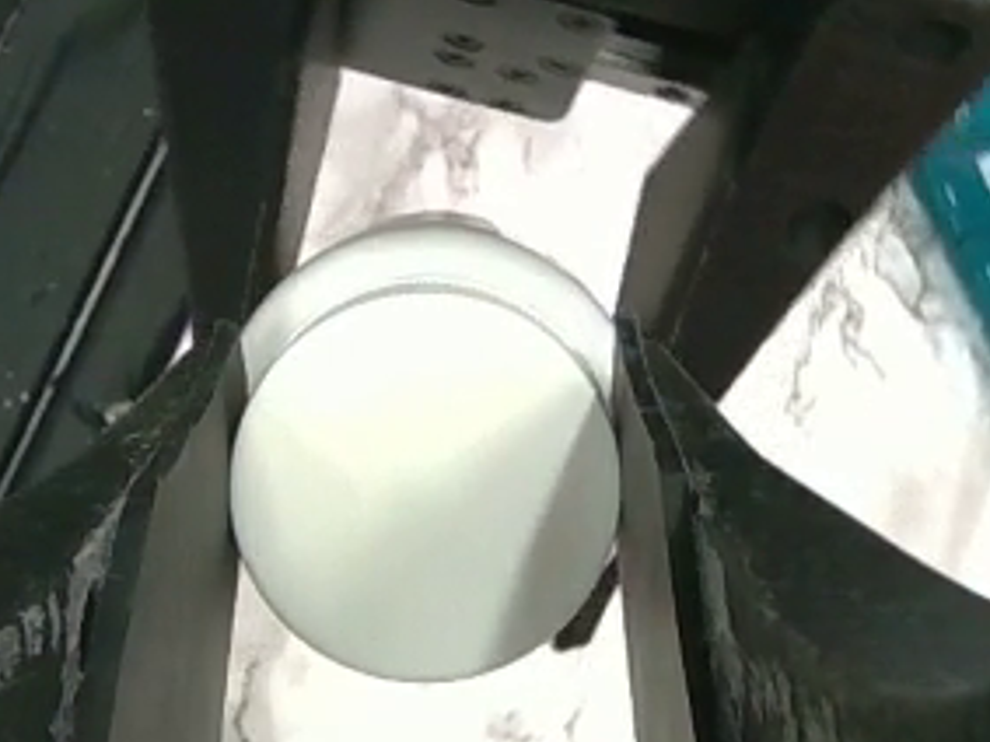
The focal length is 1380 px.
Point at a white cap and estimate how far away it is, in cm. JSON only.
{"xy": [428, 453], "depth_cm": 13.4}
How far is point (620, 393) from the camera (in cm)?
13.5
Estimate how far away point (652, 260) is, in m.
0.19
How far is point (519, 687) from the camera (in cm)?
41.6
